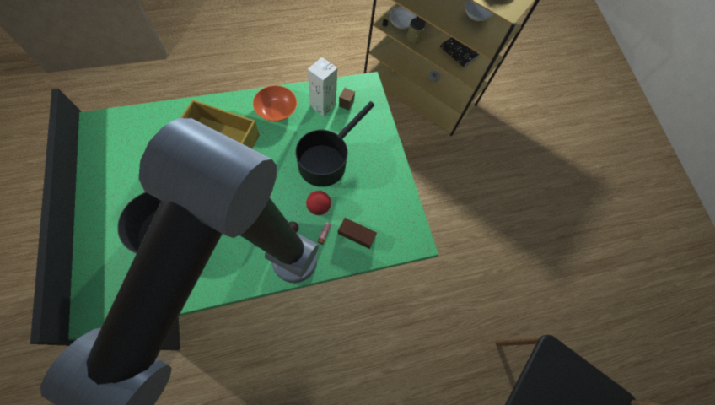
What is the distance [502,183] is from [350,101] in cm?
134.9

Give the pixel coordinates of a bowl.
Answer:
(275, 103)

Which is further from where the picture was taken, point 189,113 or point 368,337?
point 368,337

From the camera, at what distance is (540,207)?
2.23 meters

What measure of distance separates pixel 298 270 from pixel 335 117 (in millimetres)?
627

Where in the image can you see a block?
(346, 99)

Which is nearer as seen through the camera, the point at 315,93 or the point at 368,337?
the point at 315,93

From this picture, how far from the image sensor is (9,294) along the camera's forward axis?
70.58 inches

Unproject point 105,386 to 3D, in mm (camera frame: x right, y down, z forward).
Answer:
(-325, 237, 468)

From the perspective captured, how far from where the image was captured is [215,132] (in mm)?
433

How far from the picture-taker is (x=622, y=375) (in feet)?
6.17

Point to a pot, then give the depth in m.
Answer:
(325, 153), 1.285 m

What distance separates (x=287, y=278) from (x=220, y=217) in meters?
0.72

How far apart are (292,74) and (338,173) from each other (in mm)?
1542

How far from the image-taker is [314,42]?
102.29 inches

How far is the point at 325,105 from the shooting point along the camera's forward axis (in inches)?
51.09

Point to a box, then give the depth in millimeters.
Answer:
(357, 233), 1144 millimeters

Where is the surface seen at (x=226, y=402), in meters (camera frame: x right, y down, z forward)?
(-0.610, 0.931, 1.688)

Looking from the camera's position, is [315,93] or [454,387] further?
[454,387]

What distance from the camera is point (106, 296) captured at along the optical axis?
1.05m

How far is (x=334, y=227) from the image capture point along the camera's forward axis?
118.5 centimetres
